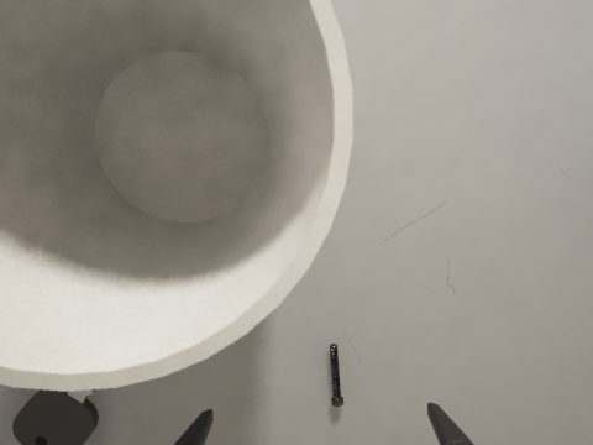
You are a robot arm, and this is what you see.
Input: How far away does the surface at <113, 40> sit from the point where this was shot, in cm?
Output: 12.2 cm
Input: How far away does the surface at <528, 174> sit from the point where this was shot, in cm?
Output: 15.0 cm
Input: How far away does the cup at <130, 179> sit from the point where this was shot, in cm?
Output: 14.3 cm
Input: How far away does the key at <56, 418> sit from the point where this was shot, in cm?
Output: 15.5 cm
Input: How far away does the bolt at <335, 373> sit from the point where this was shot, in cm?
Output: 15.6 cm
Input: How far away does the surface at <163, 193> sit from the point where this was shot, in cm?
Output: 14.4 cm
